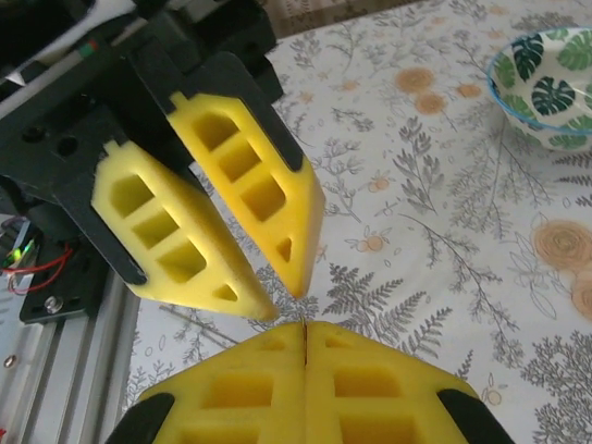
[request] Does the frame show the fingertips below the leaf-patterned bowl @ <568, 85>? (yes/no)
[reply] yes
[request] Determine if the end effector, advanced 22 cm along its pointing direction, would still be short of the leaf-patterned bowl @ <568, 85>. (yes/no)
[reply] yes
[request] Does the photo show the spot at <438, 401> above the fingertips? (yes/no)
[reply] no
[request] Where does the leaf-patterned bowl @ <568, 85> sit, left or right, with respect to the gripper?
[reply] right
